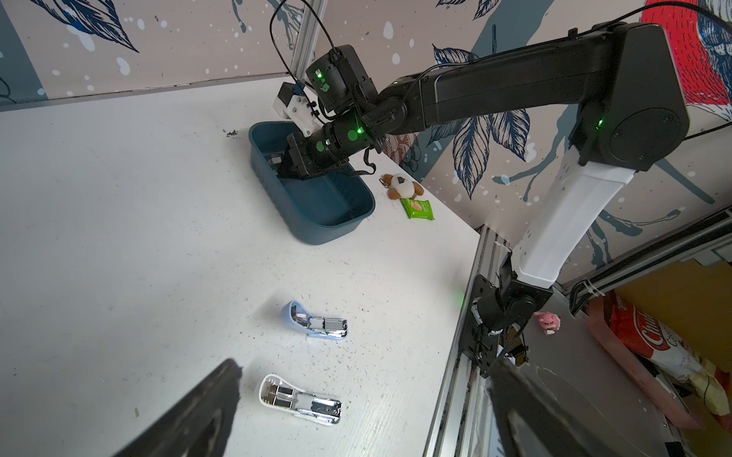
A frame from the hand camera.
> Which direction and how far sideways to align the fingertips with the dark blue tub at pixel (324,205)? In inches, please. Number only. Positive means right.
-2.9
> if the hand moves 40 in straight ahead, does it still fall short of the dark blue tub at pixel (324,205)
Nope
